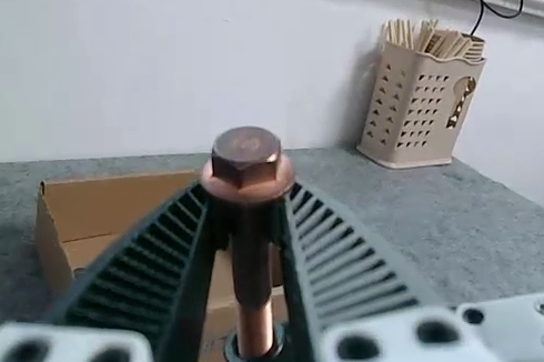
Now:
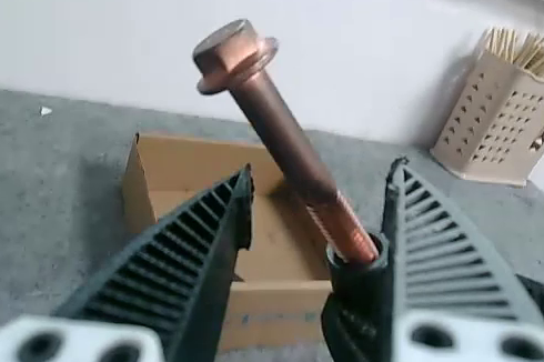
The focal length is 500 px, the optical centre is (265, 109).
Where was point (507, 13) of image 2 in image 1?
[399, 5]
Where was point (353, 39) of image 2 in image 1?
[259, 52]
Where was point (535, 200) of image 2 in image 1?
[463, 174]
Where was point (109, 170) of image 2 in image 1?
[18, 230]
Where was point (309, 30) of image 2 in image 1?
[213, 50]
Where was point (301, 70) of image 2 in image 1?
[214, 91]
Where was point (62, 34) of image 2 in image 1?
out of view
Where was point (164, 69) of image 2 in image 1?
[68, 114]
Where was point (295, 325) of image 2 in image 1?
hidden
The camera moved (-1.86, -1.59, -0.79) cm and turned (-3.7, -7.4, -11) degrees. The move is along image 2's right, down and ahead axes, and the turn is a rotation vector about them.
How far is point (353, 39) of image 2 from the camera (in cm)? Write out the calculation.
In image 1: (259, 52)
Lens distortion: small
With the camera's turn undone = (259, 52) rotated by (3.7, 7.4, 11) degrees = (338, 25)
Shift in x = 338 - 353 = -15 px
Pixels from centre = 338 - 265 = 73 px
Depth = (focal length * move right - pixels from centre * move ahead) / shift = (500 * (-1.86) - 73 * (-0.79)) / (-15) = (-930 - (-57.67)) / (-15) = -872.33 / (-15) = 58.2 cm
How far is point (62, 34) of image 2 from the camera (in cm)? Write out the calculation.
In image 1: out of view, so can't triangulate
Estimated depth: about 45.1 cm
